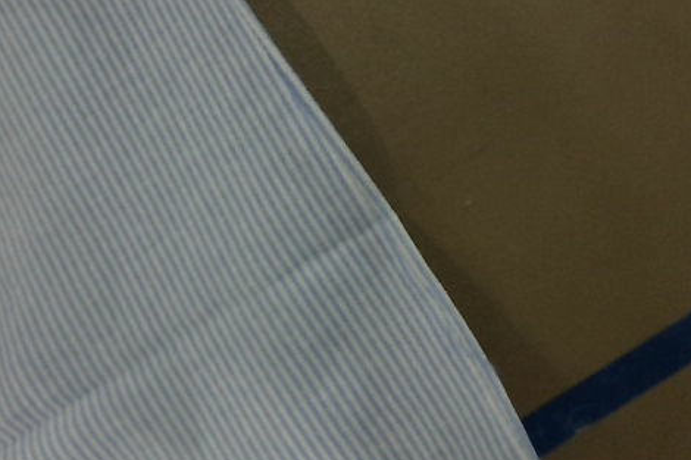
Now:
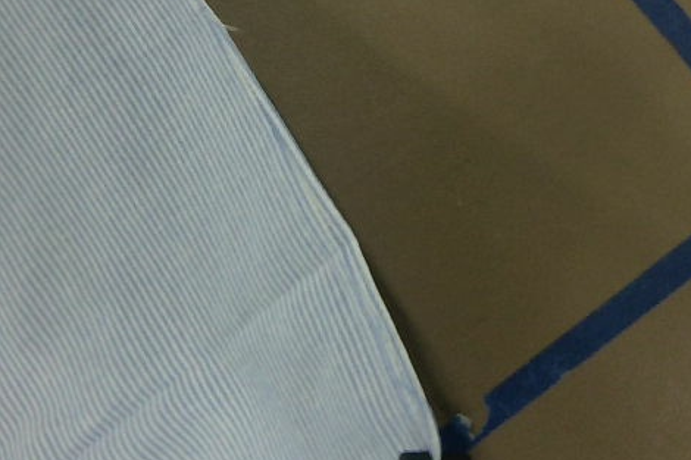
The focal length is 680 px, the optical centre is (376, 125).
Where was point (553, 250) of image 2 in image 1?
[584, 272]
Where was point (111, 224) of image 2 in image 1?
[32, 190]
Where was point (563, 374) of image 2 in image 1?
[583, 428]
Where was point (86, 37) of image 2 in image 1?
out of view
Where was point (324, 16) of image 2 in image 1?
out of view
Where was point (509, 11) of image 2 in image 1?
out of view
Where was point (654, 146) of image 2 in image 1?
out of view
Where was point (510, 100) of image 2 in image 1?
[546, 78]
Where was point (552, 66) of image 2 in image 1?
[602, 40]
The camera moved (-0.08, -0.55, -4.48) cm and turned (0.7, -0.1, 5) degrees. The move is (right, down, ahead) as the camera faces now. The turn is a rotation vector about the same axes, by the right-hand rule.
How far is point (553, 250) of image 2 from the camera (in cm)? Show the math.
Match in image 1: (584, 272)
Lens distortion: small
With the camera's turn undone = (584, 272) rotated by (-0.7, 0.1, -5) degrees = (598, 262)
Shift in x = 598 - 553 = 45 px
Pixels from centre = 598 - 376 = 222 px
Depth = (focal length * move right - pixels from centre * move ahead) / shift = (680 * (-0.08) - 222 * (-4.48)) / 45 = (-54.4 - (-994.56)) / 45 = 940.16 / 45 = 20.9 cm
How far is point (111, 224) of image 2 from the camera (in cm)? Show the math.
Match in image 1: (32, 190)
Lens distortion: small
With the camera's turn undone = (32, 190) rotated by (-0.7, 0.1, -5) degrees = (40, 228)
Shift in x = 40 - 111 = -71 px
Pixels from centre = 40 - 376 = -336 px
Depth = (focal length * move right - pixels from centre * move ahead) / shift = (680 * (-0.08) - (-336) * (-4.48)) / (-71) = (-54.4 - 1505.28) / (-71) = -1559.68 / (-71) = 22.0 cm
